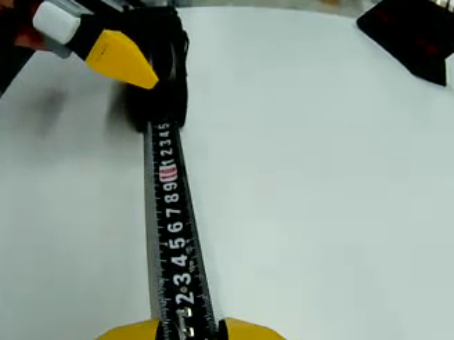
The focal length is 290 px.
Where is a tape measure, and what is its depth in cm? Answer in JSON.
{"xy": [175, 245], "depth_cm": 15.0}
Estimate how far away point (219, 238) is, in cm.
16.9
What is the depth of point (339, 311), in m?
0.132
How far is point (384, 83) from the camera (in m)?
0.297
